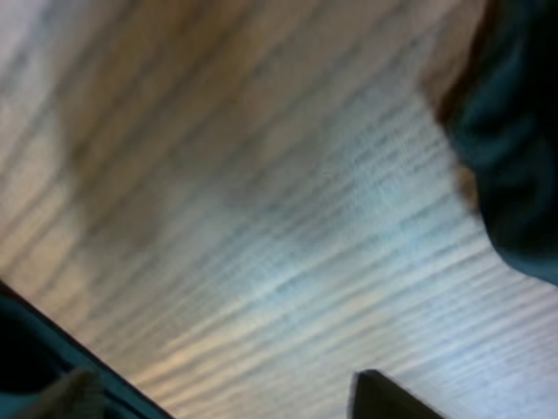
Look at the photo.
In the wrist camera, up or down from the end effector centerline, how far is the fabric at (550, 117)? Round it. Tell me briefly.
Just 0.06 metres up.
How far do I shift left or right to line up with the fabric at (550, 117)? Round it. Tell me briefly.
About 0.07 metres right, I think.
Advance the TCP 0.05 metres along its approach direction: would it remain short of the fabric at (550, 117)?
No
